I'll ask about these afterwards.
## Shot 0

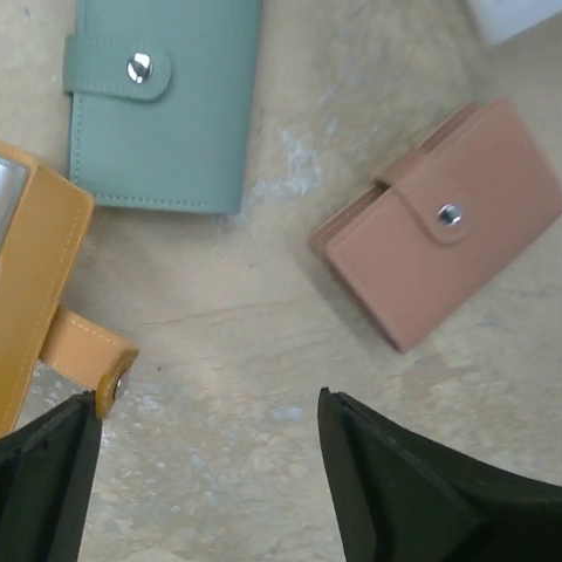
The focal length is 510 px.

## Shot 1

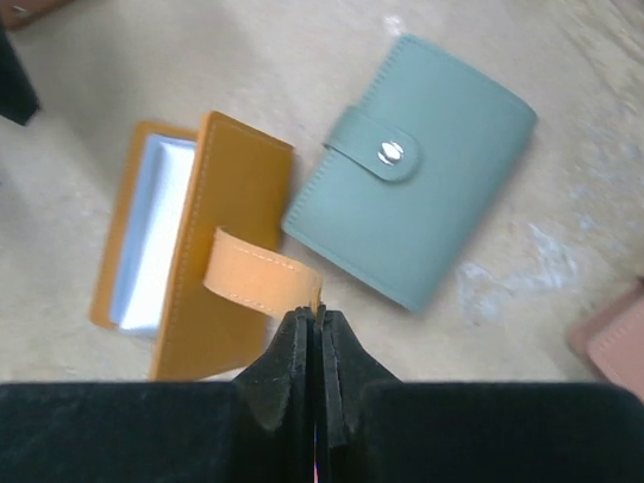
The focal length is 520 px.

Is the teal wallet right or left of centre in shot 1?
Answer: right
